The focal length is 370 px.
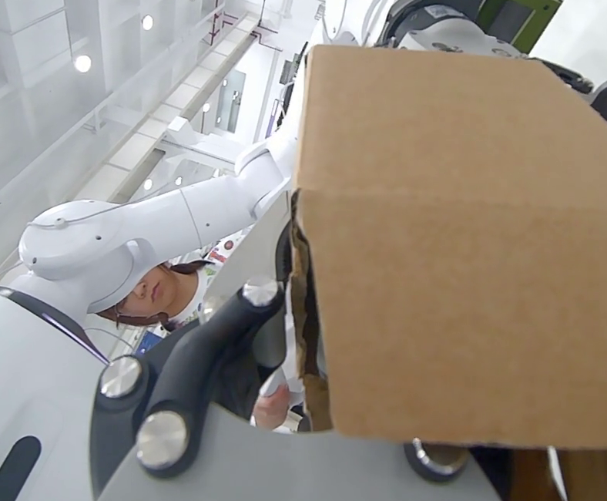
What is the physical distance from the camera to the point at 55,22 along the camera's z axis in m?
3.795

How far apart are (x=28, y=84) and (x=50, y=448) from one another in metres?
5.048

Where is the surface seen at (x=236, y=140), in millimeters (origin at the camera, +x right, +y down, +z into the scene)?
(-1134, -1803, 5821)

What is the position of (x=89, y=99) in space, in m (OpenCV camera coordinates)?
(-2.940, -2.040, 4.713)

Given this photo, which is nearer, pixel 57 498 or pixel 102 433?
pixel 102 433

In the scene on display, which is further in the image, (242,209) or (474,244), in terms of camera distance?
(242,209)

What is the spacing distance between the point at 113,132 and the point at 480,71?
6.100 m

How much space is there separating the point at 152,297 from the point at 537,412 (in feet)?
2.870

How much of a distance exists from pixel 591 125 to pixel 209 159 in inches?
233.58

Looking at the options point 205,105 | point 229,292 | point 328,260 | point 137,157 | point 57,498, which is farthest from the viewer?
point 205,105

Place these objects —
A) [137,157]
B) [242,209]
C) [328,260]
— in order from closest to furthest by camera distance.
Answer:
1. [328,260]
2. [242,209]
3. [137,157]

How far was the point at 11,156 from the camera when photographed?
407.6cm

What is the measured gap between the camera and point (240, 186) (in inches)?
20.21

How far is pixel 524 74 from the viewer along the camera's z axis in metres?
0.108

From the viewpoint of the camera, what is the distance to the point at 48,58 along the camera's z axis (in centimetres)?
393.5

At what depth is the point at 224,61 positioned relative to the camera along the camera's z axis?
595.0cm

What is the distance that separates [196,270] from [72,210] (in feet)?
1.593

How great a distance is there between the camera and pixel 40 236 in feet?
1.429

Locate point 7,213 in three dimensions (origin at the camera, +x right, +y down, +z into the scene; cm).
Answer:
(-340.6, -40.4, 414.9)

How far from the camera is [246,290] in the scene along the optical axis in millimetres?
87

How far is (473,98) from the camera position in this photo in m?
0.095

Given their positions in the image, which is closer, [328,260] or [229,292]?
[328,260]

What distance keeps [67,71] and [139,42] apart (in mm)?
1207
